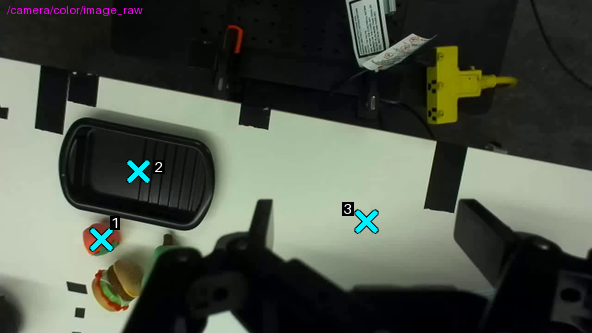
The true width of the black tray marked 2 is 15 centimeters.
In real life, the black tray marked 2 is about 26 centimeters long.
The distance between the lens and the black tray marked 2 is 58 centimeters.
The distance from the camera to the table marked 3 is 57 centimeters.
